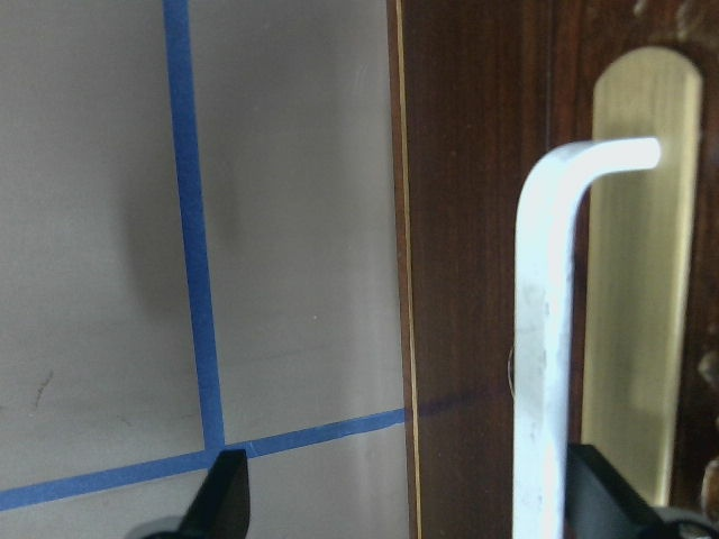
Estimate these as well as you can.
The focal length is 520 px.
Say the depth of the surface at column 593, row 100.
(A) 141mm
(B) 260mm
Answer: (A)
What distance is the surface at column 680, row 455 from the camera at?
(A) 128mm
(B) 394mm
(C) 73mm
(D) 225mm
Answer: (A)
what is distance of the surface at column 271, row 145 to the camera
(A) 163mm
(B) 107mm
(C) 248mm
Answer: (C)
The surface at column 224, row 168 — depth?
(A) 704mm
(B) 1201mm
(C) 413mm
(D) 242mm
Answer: (D)
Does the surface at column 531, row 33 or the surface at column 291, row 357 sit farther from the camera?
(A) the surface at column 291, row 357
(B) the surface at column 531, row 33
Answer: (A)
